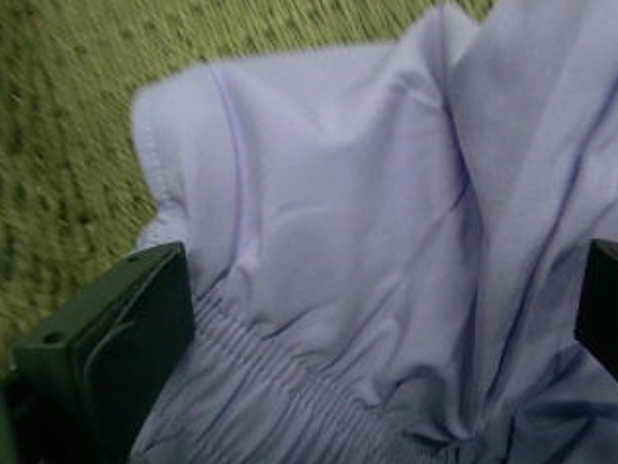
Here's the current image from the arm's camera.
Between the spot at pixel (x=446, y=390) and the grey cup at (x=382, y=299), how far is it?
not in this picture
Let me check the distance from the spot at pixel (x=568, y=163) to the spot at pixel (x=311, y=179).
6.3 centimetres
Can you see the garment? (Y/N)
Y
